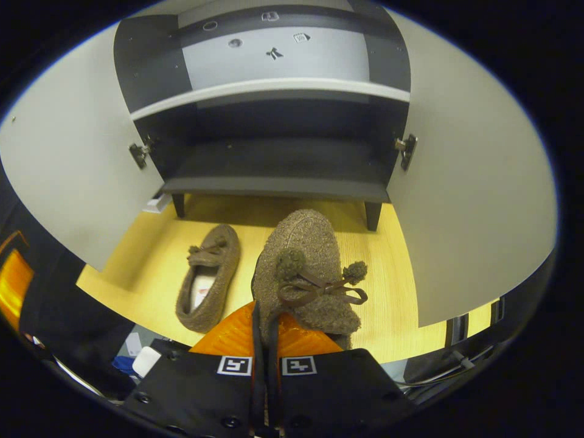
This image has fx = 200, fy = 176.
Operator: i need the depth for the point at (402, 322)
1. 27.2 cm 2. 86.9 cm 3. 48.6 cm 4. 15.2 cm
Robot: 1. 27.2 cm
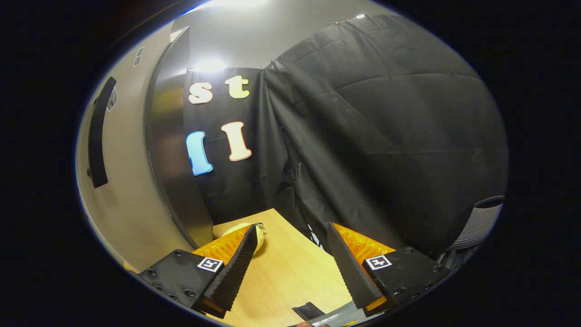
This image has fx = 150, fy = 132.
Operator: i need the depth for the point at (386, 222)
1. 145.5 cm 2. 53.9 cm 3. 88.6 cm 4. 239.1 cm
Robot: 2. 53.9 cm
